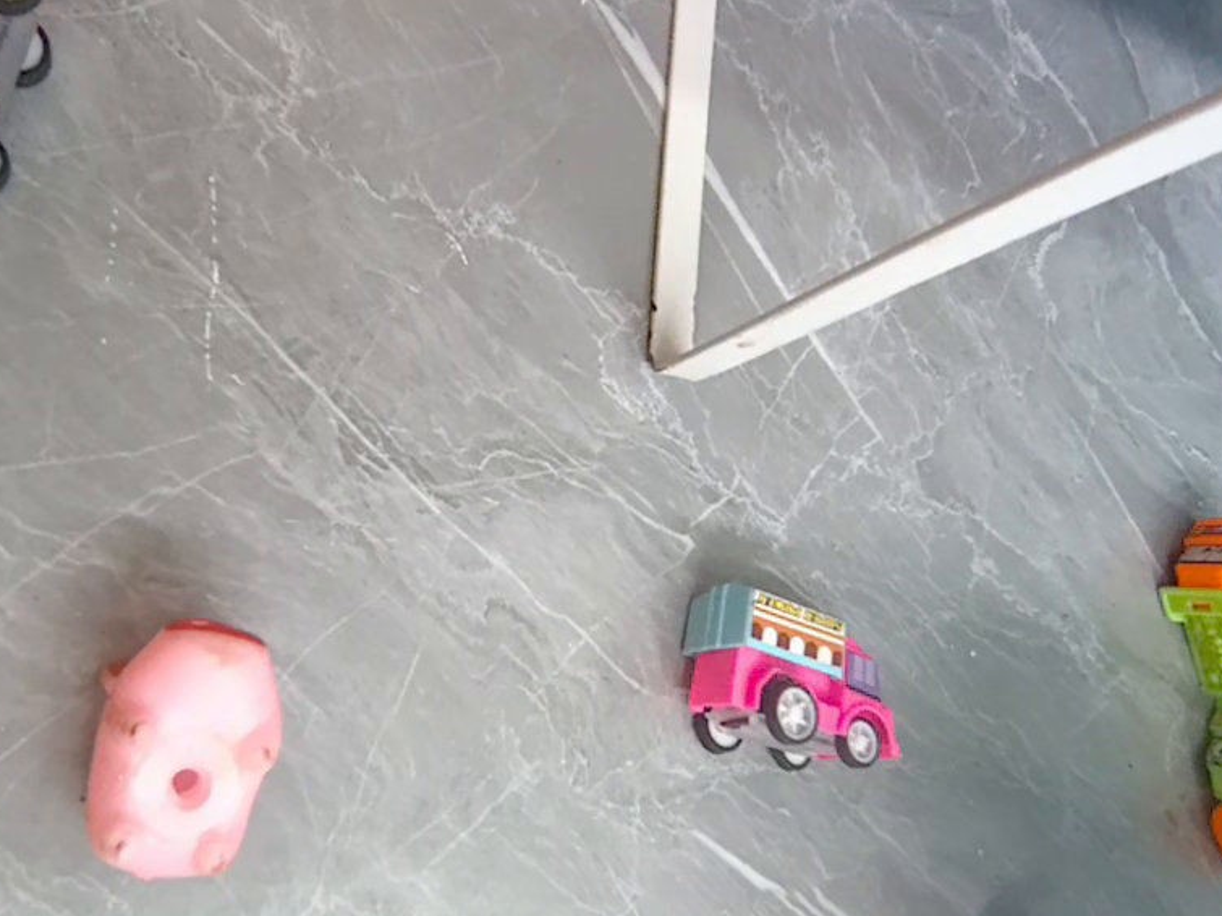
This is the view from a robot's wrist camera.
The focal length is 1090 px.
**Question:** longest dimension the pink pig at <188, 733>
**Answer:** That's around 4.3 centimetres.

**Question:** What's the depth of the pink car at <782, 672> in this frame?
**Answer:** 24.9 centimetres, roughly.

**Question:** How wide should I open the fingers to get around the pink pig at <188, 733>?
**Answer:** Best guess: 3.0 centimetres.

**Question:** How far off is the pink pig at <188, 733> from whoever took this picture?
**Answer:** I'd estimate 19.2 centimetres.

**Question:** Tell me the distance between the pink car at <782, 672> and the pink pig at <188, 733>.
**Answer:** I'd say 13.1 centimetres.

